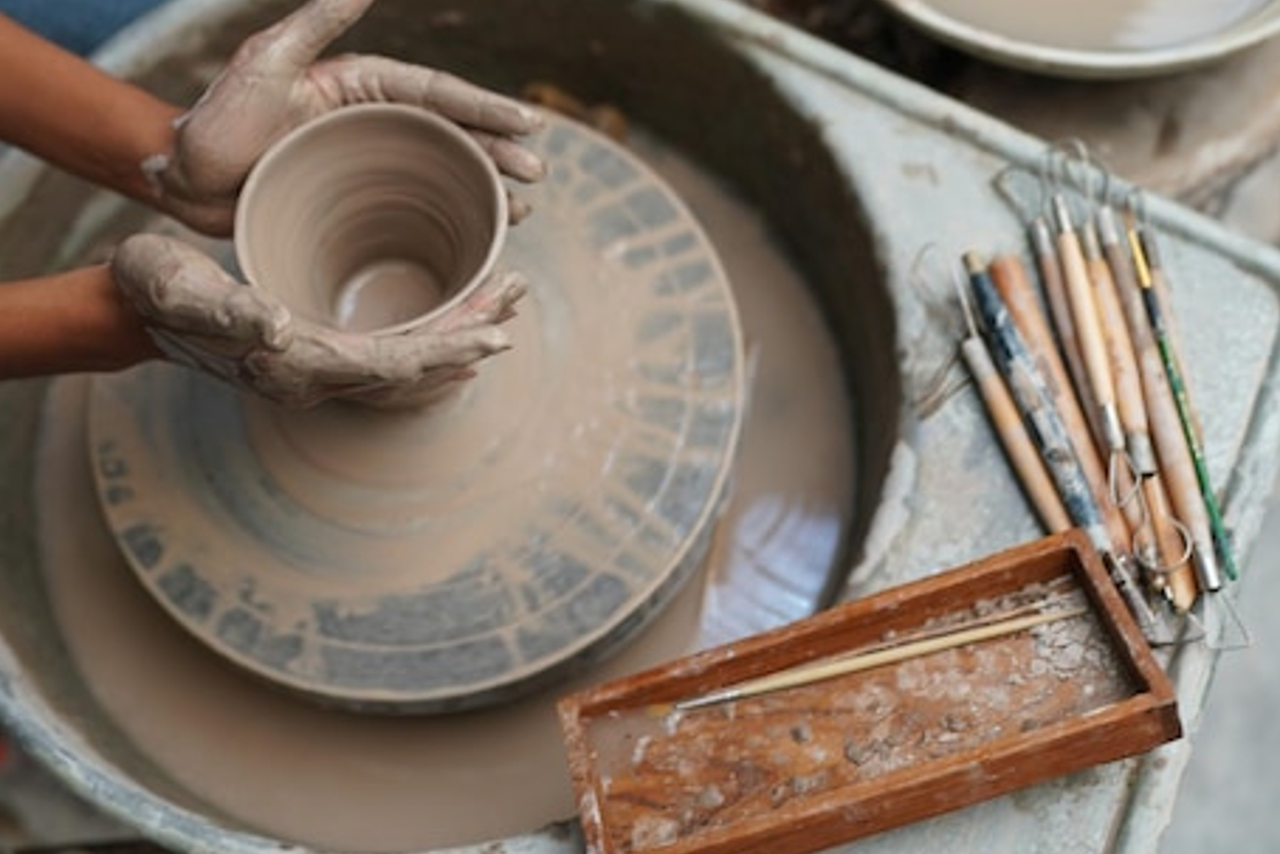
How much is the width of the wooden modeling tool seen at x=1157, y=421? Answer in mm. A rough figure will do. 18
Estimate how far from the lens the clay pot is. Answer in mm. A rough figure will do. 1073
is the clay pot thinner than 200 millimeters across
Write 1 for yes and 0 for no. 1
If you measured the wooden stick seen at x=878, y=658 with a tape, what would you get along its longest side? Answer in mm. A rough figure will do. 171
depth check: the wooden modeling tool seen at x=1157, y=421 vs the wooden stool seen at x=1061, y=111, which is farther wooden stool
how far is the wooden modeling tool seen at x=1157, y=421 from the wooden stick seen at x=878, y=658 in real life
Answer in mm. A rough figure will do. 165
